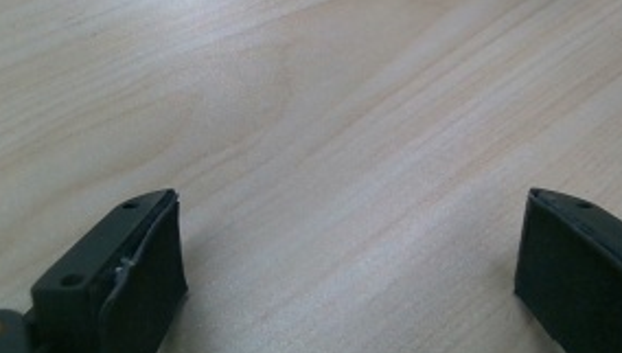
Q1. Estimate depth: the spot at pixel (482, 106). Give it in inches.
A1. It's roughly 5.2 in from the lens.

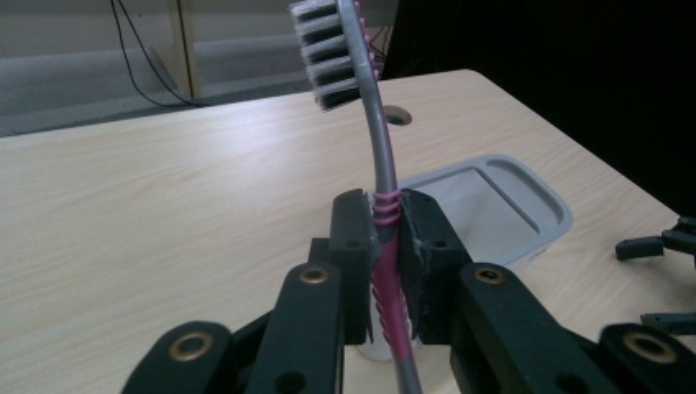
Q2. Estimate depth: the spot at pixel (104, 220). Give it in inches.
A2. It's roughly 11.8 in from the lens.

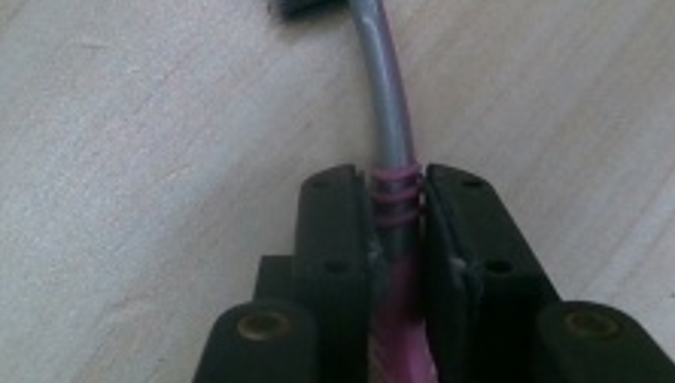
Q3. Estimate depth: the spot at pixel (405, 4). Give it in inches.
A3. It's roughly 4.5 in from the lens.

